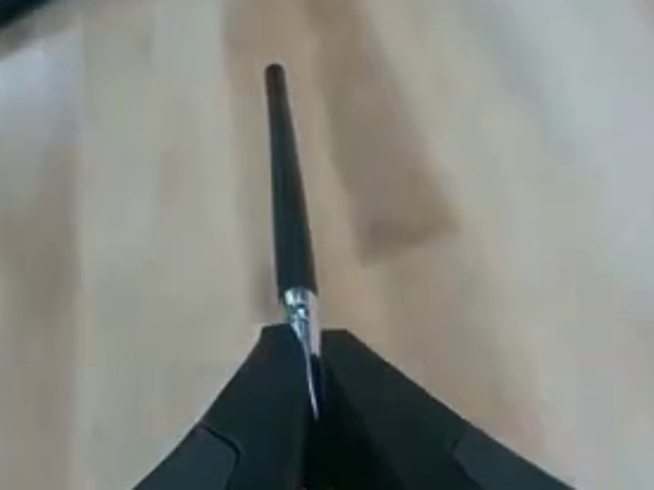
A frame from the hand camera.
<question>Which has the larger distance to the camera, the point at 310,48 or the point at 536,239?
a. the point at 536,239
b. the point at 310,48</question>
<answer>b</answer>
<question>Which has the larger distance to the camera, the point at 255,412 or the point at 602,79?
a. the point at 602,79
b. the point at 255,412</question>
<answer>a</answer>
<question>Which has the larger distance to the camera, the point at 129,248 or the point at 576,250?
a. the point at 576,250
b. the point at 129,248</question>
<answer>b</answer>
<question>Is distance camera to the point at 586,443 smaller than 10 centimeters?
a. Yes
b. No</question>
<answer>b</answer>
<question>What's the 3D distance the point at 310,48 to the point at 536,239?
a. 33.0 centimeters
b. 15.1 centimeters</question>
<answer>b</answer>
